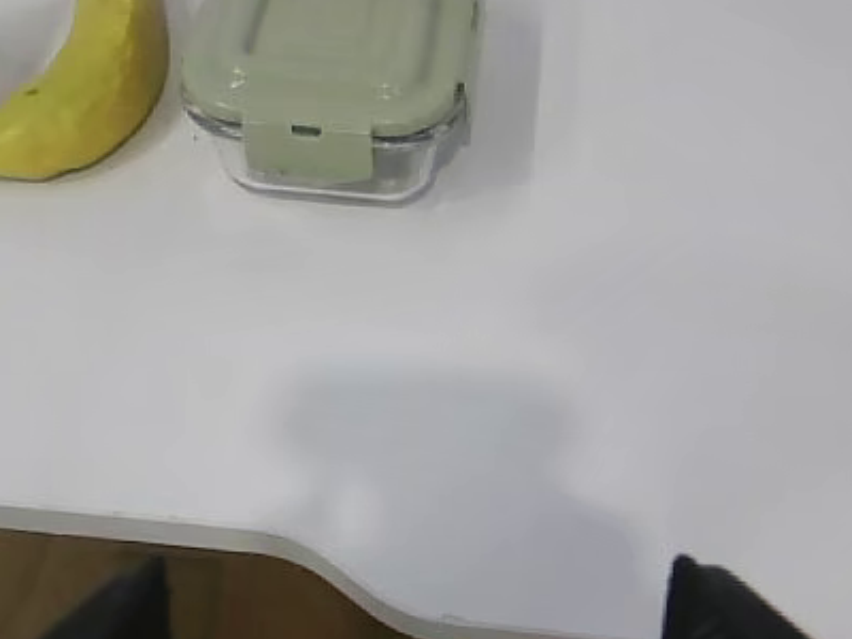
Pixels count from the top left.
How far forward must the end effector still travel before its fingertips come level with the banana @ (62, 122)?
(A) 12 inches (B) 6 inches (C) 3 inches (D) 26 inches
(A) 12 inches
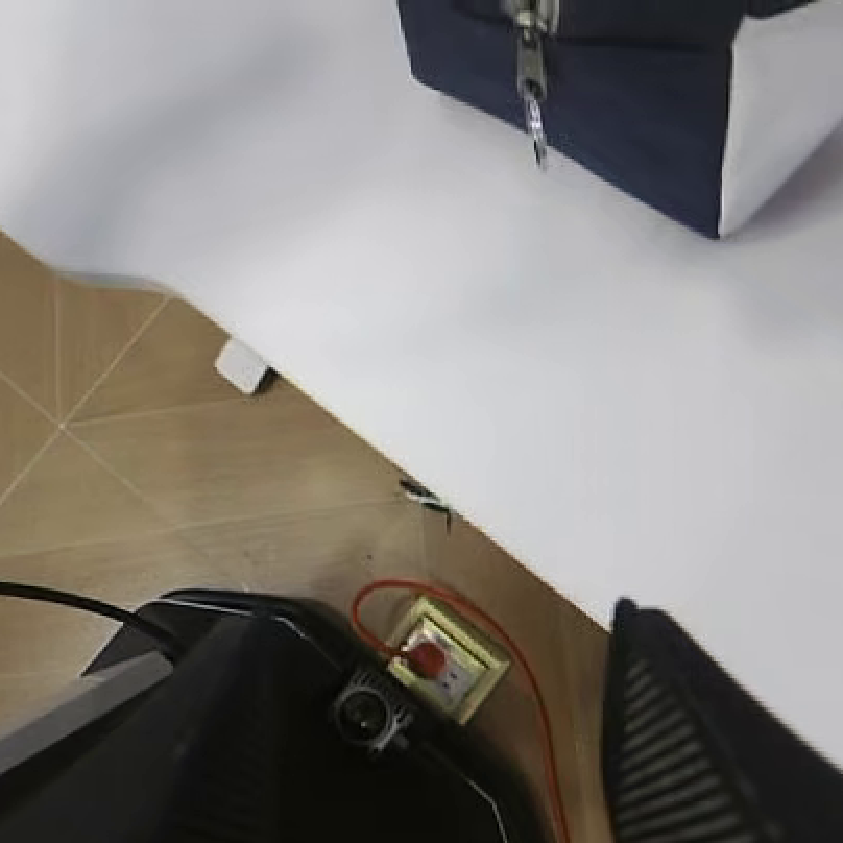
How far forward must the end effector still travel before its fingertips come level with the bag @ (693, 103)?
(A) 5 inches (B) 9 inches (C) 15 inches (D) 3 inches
(B) 9 inches
